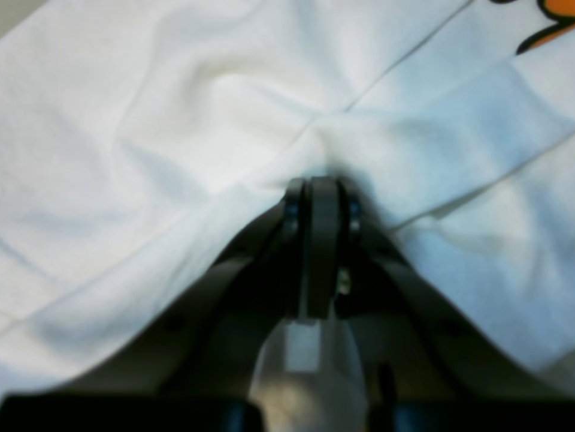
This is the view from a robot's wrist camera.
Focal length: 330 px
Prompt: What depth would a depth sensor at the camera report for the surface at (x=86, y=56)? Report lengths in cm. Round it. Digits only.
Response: 15

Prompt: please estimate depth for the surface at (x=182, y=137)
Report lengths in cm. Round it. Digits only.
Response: 14

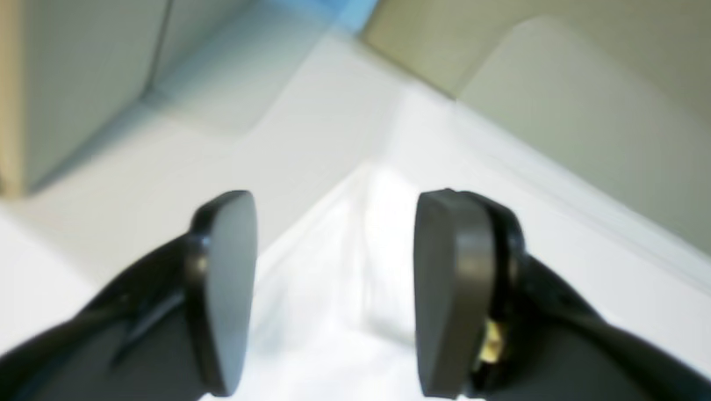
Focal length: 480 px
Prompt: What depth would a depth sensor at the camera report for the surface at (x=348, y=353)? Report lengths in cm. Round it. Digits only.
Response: 22

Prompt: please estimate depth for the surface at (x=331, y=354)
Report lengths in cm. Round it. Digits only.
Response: 22

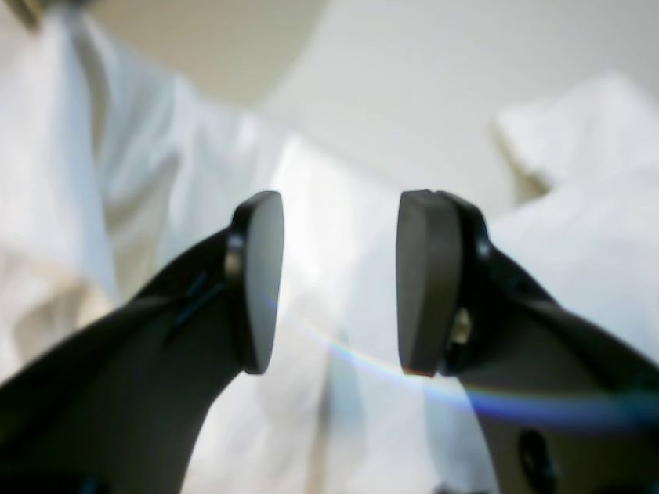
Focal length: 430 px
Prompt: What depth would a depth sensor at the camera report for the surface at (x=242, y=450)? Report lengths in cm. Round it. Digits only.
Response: 19

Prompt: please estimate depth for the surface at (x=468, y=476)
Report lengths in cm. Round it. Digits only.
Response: 19

